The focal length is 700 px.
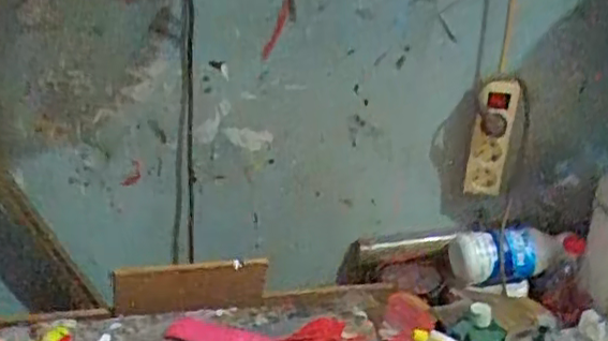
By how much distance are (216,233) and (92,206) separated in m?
0.193

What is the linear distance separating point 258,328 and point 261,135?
13.45 inches

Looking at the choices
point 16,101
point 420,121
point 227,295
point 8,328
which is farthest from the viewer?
point 420,121

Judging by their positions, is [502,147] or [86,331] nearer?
[86,331]

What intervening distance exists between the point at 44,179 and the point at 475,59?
23.80 inches

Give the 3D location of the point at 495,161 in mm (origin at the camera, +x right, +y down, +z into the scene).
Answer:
(273, -13, 988)

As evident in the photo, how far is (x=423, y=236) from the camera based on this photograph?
3.448ft

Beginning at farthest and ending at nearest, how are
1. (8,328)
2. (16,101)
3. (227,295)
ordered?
(16,101) → (227,295) → (8,328)

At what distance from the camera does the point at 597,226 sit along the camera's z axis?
0.952 m

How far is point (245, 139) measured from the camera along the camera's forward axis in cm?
95.4

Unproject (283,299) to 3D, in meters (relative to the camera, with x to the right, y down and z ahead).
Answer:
(-0.022, 0.138, 0.746)

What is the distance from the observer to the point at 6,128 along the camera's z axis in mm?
934

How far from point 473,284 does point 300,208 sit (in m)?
0.271

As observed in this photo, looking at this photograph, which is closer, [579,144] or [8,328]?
[8,328]

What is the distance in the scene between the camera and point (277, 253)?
3.600ft

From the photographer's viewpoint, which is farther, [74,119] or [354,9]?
[74,119]

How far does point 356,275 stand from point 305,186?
6.29 inches

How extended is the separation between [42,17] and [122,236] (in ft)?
1.345

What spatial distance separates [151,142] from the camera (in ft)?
3.080

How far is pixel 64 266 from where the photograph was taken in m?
0.994

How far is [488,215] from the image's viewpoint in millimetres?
1047

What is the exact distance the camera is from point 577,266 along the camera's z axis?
3.281 feet

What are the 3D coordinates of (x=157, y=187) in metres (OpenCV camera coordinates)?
(-0.214, 0.024, 1.023)
